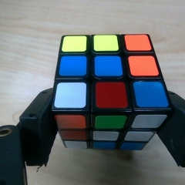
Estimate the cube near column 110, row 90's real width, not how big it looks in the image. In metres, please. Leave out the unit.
0.05

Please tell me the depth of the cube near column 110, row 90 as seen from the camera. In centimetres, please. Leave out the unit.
7

